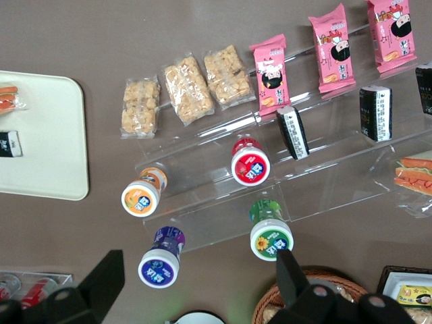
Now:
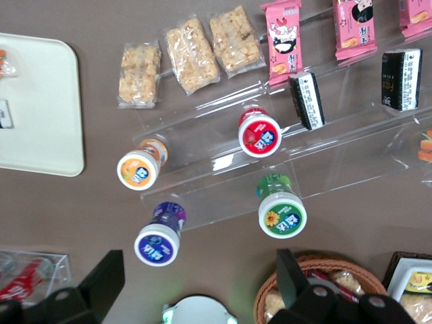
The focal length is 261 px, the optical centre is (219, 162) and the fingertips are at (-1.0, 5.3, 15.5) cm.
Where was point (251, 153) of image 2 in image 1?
[243, 182]
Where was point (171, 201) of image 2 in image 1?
[171, 225]
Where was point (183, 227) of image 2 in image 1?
[183, 249]
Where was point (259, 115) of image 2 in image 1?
[249, 148]
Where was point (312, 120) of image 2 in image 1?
[298, 151]
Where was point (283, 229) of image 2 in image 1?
[273, 253]
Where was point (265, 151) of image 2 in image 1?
[255, 180]
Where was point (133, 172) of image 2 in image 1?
[136, 201]
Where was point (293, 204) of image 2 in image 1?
[280, 231]
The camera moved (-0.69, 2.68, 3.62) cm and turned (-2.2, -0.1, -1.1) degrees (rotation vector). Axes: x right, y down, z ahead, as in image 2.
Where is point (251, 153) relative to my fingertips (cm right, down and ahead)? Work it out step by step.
Match in image 1: (243, 182)
Lens distortion: small
With the camera's turn undone = (243, 182) rotated by (2.2, 0.1, 1.1) degrees = (243, 172)
Parallax in y = 172 - 153 = 19 px
Pixels from centre = 172 - 162 = 10 px
Depth = (focal length * move down - pixels from centre * move ahead) / parallax = (261 * 2.68 - 10 * 3.62) / 19 = (699.48 - 36.2) / 19 = 663.28 / 19 = 34.9 cm
Right of the camera = (x - centre x) * depth / focal length = (251 - 219) * 34.9 / 261 = 4.3 cm
Down from the camera = (y - centre y) * depth / focal length = (153 - 162) * 34.9 / 261 = -1.2 cm
From the fingertips = (right, down, depth) - fingertips = (4.3, -1.2, 34.9) - (-1.0, 5.3, 15.5) = (5.3, -6.5, 19.4) cm
Would closing now pinch that exact spot? no
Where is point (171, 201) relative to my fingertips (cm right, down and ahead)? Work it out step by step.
Match in image 1: (171, 225)
Lens distortion: small
With the camera's turn undone = (171, 225) rotated by (2.2, 0.1, 1.1) degrees = (171, 214)
Parallax in y = 214 - 201 = 13 px
Pixels from centre = 214 - 162 = 52 px
Depth = (focal length * move down - pixels from centre * move ahead) / parallax = (261 * 2.68 - 52 * 3.62) / 13 = (699.48 - 188.24) / 13 = 511.24 / 13 = 39.3 cm
Right of the camera = (x - centre x) * depth / focal length = (171 - 219) * 39.3 / 261 = -7.2 cm
Down from the camera = (y - centre y) * depth / focal length = (201 - 162) * 39.3 / 261 = 5.9 cm
From the fingertips = (right, down, depth) - fingertips = (-7.2, 5.9, 39.3) - (-1.0, 5.3, 15.5) = (-6.2, 0.6, 23.8) cm
Would closing now pinch that exact spot? no
